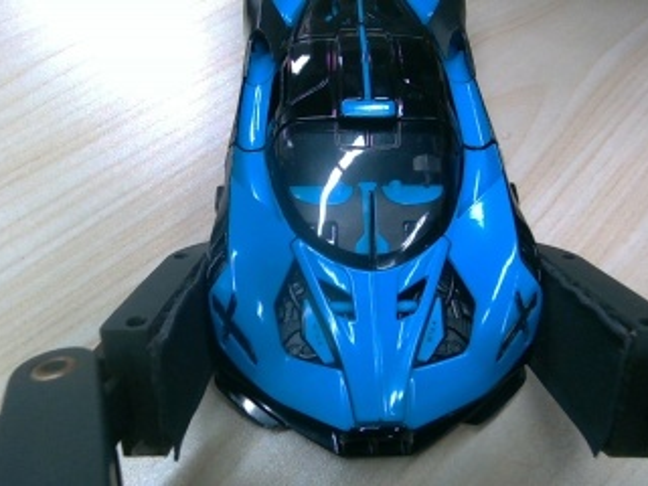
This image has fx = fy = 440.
Judge whether the spot at pixel x=517, y=150 lies more than 59 millimeters away from the camera. (yes/no)
Answer: Yes.
Which sits in front relative to the camera, the spot at pixel x=272, y=167 or the spot at pixel x=51, y=363?
Answer: The spot at pixel x=51, y=363.
So how far away from us is the spot at pixel x=401, y=160 in this picture? Give it in mm. A rough figure will do.
Answer: 86 millimeters.
Need depth of the spot at pixel x=92, y=98 from the camera. Give it in mm. A rough figure will do.
Answer: 145 millimeters.
depth of the spot at pixel x=576, y=302
Give it in mm. A rough figure will do.
Answer: 70 millimeters.
How far is the spot at pixel x=268, y=241 located from the spot at pixel x=401, y=160? Give it in mm. A rough figure will do.
Answer: 30 millimeters.
Tell me the distance between the camera and the spot at pixel x=268, y=241. Give it in mm. A rough figure will do.
Answer: 81 millimeters.
